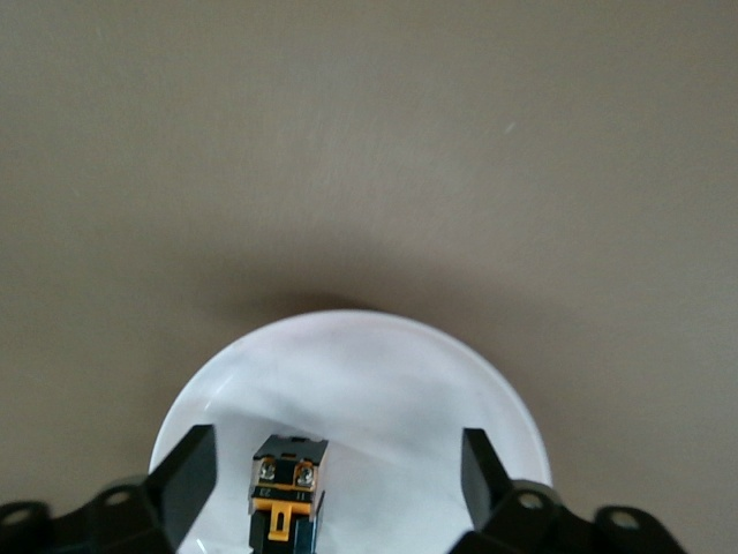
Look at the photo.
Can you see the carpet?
nope
